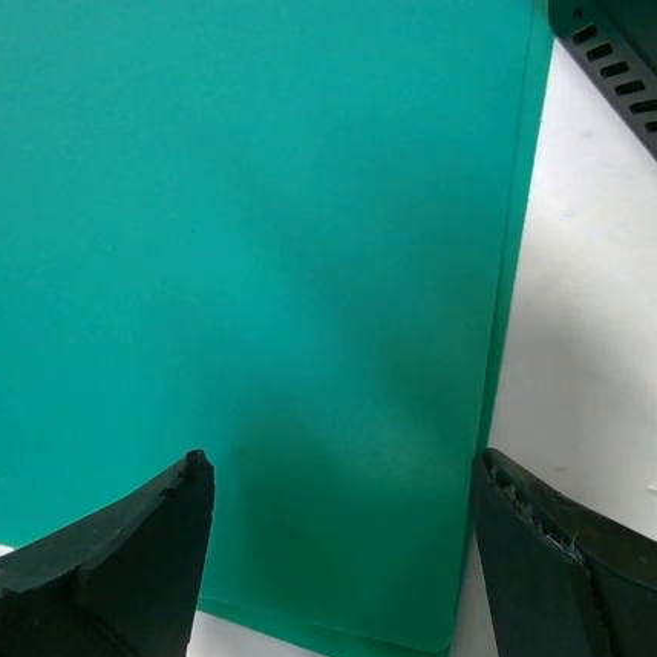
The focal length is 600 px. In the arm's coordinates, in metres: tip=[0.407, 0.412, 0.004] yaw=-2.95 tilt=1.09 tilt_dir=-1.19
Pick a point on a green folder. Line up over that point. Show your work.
Green folder: at (152, 228)
Where the gripper would land: (348, 467)
Error right in the image ≈ -0.061 m
Error up in the image ≈ 0.074 m
Image right, in the arm's axes = (cos(yaw), sin(yaw)) = (cos(-2.95), sin(-2.95)) = (-0.982, -0.190)
Image up, in the arm's axes = (-sin(yaw), cos(yaw)) = (0.190, -0.982)
Move = error right · image right + error up · image up = -0.061 · (-0.982, -0.190) + 0.074 · (0.190, -0.982) = (0.074, -0.061) m
New position = tip + move = (0.407, 0.412) + (0.074, -0.061) = (0.481, 0.351) m
Length of the move = √(0.074² + (-0.061)²) = 0.096 m
Lined up to begin with (within 0.02 m)? 0.096 ≥ 0.02, so no
